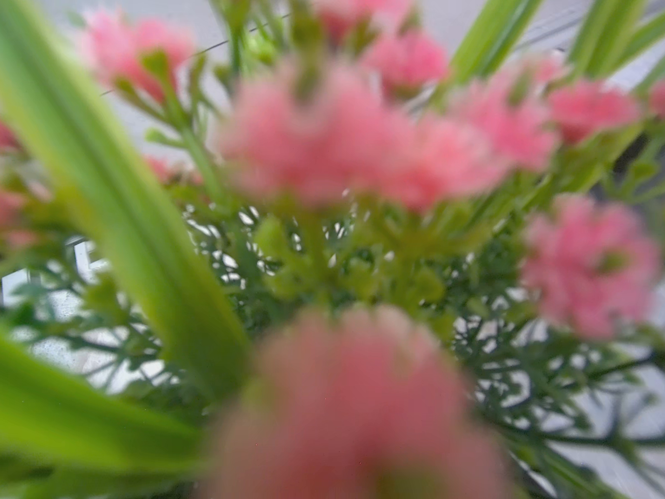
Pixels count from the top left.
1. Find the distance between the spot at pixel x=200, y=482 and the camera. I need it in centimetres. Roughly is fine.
6 cm.
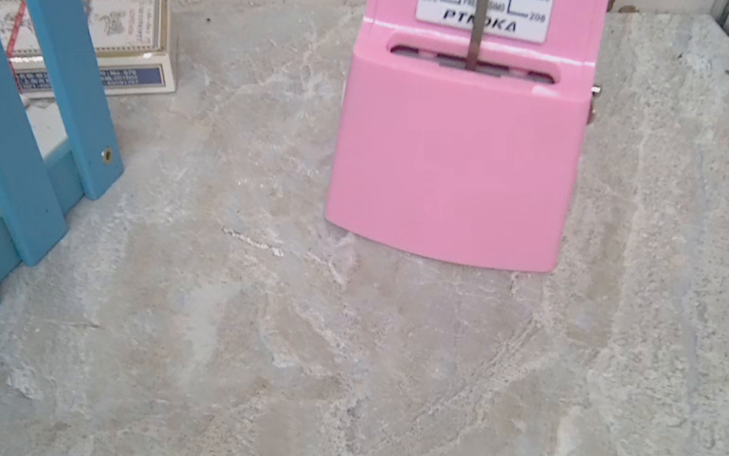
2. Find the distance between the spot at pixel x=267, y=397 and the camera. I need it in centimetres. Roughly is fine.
20 cm.
